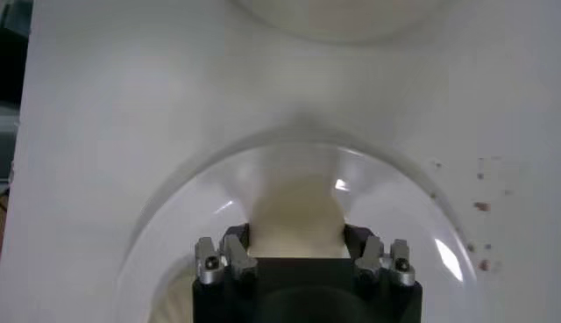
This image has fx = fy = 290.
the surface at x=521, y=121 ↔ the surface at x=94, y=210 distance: 44.0 centimeters
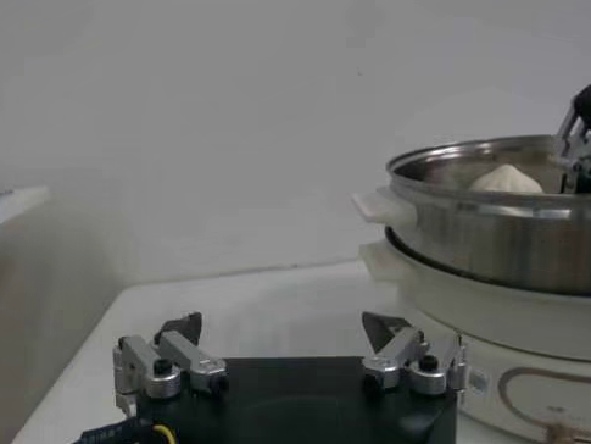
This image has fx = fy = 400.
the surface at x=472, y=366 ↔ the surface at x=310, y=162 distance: 42.4 centimeters
